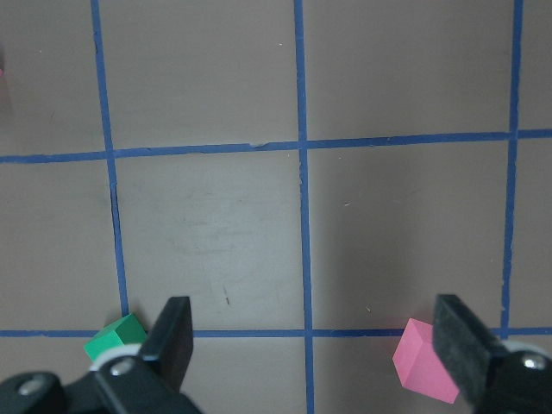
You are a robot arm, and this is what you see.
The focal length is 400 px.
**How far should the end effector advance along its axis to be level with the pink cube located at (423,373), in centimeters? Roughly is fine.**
25 cm ahead.

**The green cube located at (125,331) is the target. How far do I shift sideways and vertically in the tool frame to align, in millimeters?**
Shift 215 mm left and 186 mm down.

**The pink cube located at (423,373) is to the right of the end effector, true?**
Yes.

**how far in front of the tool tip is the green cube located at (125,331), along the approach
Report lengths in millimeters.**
306 mm forward.

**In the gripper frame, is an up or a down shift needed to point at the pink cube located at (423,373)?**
Go down.

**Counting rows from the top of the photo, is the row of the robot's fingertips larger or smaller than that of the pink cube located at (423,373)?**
The row number is smaller for the robot's fingertips.

